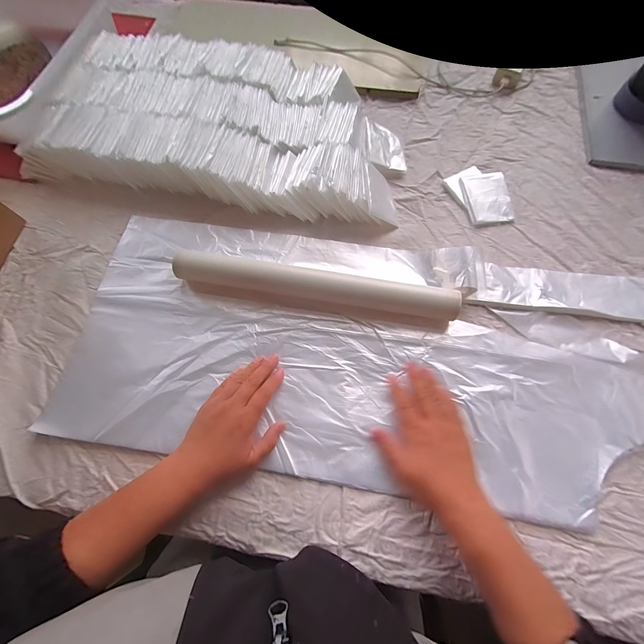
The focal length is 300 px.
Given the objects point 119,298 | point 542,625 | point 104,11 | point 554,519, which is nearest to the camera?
point 542,625

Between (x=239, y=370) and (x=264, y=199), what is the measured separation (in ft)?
0.80

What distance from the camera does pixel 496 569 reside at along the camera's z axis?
252 millimetres

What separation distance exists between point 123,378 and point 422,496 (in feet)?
1.18

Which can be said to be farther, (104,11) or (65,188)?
(104,11)

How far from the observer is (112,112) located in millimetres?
444

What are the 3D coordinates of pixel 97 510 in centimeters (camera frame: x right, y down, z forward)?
(-20.3, 17.1, 27.3)

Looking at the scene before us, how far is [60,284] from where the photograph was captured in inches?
16.26

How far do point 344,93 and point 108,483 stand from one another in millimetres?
654

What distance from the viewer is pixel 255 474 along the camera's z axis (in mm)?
336

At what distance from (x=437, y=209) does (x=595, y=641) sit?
0.48 meters

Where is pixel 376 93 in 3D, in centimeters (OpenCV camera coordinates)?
(10.0, -41.6, 54.8)

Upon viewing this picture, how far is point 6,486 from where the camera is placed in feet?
1.11

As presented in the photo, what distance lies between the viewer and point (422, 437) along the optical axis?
0.32 meters

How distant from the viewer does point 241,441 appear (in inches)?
12.42

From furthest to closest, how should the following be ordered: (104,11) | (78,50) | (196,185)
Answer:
(104,11), (78,50), (196,185)

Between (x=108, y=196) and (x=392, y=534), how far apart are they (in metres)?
0.61

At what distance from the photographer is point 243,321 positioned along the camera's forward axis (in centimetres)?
39.3

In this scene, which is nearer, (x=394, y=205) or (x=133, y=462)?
(x=133, y=462)

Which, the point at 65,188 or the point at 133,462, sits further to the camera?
the point at 65,188

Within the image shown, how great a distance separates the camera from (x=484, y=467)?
331 mm

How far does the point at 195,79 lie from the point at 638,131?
0.73 m

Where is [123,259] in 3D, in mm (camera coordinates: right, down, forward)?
(-278, -87, 422)
